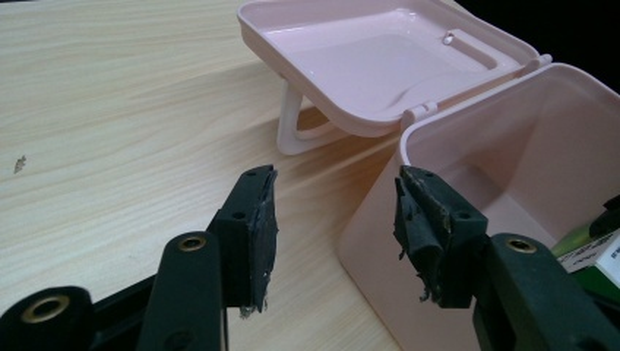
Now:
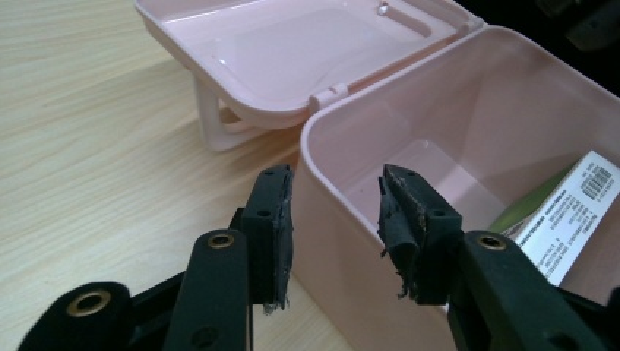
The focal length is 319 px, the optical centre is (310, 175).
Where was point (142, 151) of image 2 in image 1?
[215, 147]
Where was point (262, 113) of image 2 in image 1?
[359, 121]
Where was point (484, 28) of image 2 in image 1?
[552, 65]
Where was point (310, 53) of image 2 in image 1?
[385, 73]
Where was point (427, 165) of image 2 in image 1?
[476, 191]
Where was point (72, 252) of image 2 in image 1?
[151, 232]
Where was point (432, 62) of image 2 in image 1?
[505, 91]
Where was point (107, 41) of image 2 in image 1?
[186, 46]
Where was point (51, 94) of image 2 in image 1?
[138, 88]
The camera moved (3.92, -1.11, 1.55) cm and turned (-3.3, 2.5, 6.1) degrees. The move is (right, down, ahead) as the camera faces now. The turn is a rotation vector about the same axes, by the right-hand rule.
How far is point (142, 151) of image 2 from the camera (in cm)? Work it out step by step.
In image 1: (215, 147)
Lens distortion: small
Corrected for the turn = (215, 147) rotated by (3.3, -2.5, -6.1) degrees = (196, 139)
Parallax in x = 196 - 142 = 54 px
Pixels from centre = 196 - 310 = -114 px
Depth = (focal length * move right - pixels from centre * move ahead) / parallax = (319 * 3.92 - (-114) * 1.55) / 54 = (1250.48 - (-176.7)) / 54 = 1427.18 / 54 = 26.4 cm
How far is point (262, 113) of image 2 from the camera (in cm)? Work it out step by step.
In image 1: (359, 121)
Lens distortion: small
Corrected for the turn = (359, 121) rotated by (3.3, -2.5, -6.1) degrees = (338, 98)
Parallax in x = 338 - 262 = 76 px
Pixels from centre = 338 - 310 = 28 px
Depth = (focal length * move right - pixels from centre * move ahead) / parallax = (319 * 3.92 - 28 * 1.55) / 76 = (1250.48 - 43.4) / 76 = 1207.08 / 76 = 15.9 cm
